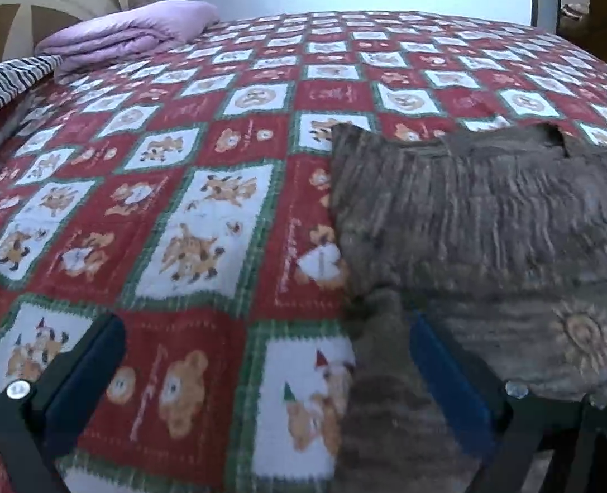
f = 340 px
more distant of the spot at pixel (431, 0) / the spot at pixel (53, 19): spot at pixel (431, 0)
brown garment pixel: (515, 241)
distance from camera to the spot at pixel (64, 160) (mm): 340
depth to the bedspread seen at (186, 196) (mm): 264
